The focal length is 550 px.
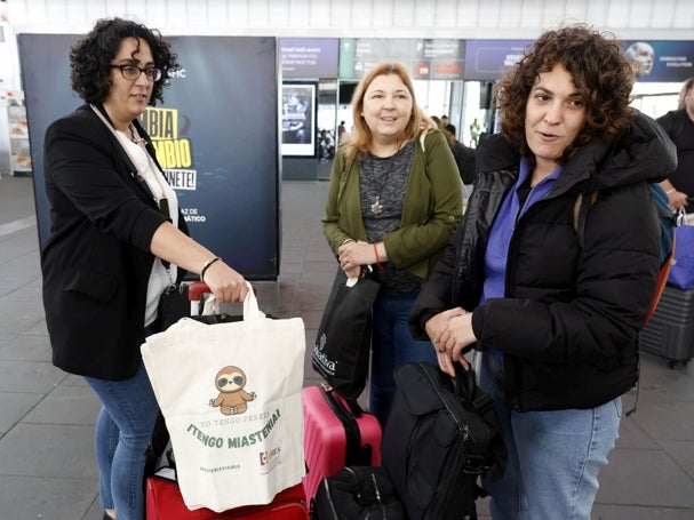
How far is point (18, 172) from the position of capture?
14404mm

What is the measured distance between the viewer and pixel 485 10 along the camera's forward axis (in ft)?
37.3

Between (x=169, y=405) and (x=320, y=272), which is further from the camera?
(x=320, y=272)

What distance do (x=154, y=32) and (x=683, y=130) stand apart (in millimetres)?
3587

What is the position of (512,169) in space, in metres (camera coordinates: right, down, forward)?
(0.45, -0.25, 1.48)

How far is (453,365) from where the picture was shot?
1464 millimetres

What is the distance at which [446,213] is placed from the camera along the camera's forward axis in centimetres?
213

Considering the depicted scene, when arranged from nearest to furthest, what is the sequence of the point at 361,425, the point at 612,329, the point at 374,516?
the point at 612,329
the point at 374,516
the point at 361,425

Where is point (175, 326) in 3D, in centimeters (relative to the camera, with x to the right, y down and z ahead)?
(-40, 15, 127)

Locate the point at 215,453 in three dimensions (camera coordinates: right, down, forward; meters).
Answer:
(-0.32, 0.47, 1.32)

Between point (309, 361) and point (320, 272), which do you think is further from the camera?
point (320, 272)

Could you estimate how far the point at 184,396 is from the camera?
1.29 m

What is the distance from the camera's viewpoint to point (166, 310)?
5.66 feet

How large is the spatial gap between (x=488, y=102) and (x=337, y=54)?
3432mm

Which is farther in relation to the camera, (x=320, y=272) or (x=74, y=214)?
(x=320, y=272)

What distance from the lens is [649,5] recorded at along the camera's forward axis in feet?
36.1

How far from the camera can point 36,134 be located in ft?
12.5

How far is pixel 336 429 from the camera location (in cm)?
200

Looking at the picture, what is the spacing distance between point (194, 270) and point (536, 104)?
957 millimetres

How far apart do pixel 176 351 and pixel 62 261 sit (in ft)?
1.85

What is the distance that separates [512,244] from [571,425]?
483 millimetres

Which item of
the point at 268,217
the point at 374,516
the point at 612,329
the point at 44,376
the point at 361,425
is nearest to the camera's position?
the point at 612,329

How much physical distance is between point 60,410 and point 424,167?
244 cm
